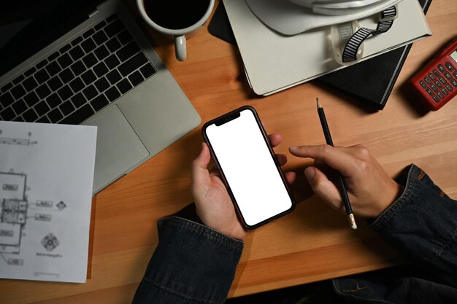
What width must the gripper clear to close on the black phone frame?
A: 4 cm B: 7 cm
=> B
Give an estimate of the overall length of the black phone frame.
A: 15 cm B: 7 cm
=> A
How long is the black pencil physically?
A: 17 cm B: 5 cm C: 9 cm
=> A
